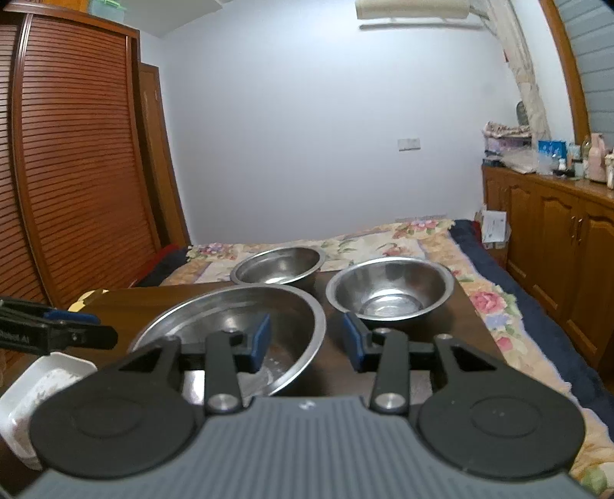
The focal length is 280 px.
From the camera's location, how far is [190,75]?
196.9 centimetres

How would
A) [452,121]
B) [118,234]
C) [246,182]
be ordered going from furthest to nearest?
[246,182] > [452,121] > [118,234]

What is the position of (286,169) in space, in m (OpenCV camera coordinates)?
(-0.167, -0.641, 2.148)

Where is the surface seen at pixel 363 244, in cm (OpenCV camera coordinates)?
(25.5, -3.2, 131.1)

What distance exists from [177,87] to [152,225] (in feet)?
5.03

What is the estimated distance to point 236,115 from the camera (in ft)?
6.72

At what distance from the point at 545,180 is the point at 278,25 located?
7.085 feet

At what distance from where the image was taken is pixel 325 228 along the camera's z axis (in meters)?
2.27

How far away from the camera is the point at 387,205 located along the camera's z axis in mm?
2128

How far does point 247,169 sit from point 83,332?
7.178ft

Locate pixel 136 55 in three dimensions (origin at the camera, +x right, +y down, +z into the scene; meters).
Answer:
(-0.941, -1.075, 1.058)

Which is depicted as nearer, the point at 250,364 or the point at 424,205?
the point at 250,364

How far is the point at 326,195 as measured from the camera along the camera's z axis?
2.17m

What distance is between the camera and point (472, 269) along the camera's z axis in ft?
2.90

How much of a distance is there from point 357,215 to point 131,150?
5.413 feet

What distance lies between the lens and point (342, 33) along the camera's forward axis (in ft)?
5.58

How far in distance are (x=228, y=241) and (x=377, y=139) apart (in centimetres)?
150.1

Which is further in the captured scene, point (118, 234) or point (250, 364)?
point (118, 234)

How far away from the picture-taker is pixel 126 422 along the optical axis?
4.1cm

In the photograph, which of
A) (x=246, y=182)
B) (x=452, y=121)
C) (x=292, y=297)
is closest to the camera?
(x=292, y=297)

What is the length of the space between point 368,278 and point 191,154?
92.27 inches

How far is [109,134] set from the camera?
39.43 inches

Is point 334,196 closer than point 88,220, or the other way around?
point 88,220
